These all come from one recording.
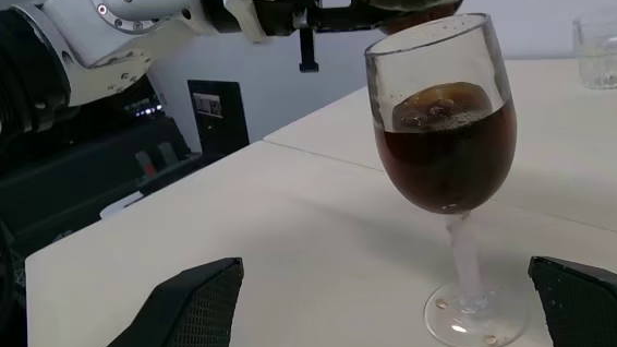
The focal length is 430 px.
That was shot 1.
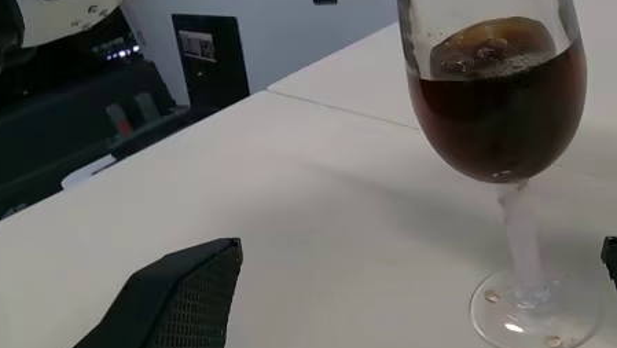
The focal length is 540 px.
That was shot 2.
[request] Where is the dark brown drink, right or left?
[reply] right
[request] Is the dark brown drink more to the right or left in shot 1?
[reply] right
